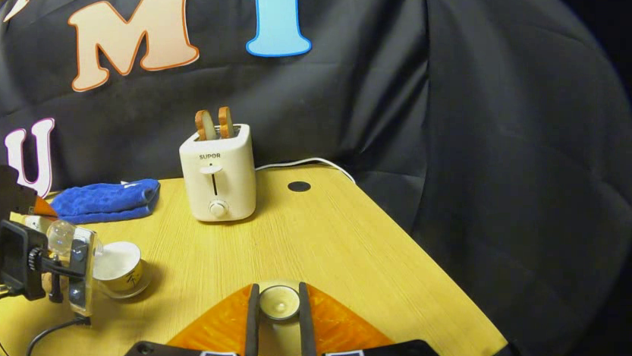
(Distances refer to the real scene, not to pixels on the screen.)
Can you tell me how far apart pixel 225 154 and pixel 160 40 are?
439mm

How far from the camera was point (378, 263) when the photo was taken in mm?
325

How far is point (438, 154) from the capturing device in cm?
64.9

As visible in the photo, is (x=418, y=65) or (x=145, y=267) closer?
(x=145, y=267)

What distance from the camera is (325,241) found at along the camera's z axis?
380 mm

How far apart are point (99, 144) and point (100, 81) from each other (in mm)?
216

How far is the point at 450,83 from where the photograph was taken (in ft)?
1.833

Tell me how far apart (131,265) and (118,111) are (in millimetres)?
528

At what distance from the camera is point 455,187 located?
2.037ft

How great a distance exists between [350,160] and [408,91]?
0.289 meters

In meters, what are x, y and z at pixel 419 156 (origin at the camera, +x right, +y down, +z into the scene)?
(0.316, -0.073, 0.687)

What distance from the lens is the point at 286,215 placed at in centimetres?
45.9

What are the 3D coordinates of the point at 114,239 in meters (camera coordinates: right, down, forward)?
(-0.385, 0.136, 0.337)

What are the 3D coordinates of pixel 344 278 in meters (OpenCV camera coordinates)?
(0.041, 0.150, 0.299)

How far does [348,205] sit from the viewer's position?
1.628 feet

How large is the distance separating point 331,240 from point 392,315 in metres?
0.179

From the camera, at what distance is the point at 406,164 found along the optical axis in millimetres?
704

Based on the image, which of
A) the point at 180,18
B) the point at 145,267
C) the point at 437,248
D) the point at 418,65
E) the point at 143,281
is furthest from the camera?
the point at 437,248

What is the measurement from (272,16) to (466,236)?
34.01 inches

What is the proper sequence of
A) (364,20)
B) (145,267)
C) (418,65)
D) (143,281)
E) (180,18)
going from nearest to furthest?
1. (143,281)
2. (145,267)
3. (180,18)
4. (364,20)
5. (418,65)

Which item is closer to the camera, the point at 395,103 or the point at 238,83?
the point at 238,83

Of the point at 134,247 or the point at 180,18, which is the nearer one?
the point at 134,247

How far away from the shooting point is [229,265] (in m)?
0.322
